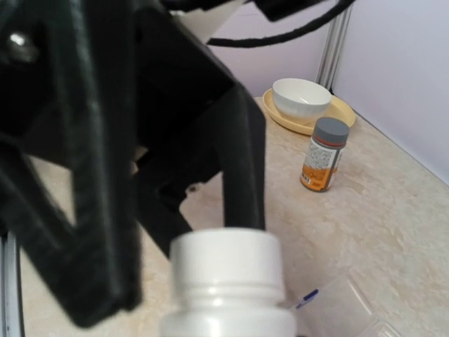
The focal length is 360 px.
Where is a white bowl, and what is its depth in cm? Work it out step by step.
Location: (295, 90)
Edge pixels: (273, 98), (331, 98)
Span in pixels = 331 − 273 = 58 px
Actual span ≈ 11.5 cm
Depth = focal length × actual span ÷ span in pixels = 360 × 11.5 ÷ 58 = 71.4 cm
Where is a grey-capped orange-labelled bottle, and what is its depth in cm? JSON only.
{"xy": [331, 133], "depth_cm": 49.1}
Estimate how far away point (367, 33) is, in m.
0.767
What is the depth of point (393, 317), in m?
0.380
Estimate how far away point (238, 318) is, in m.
0.069
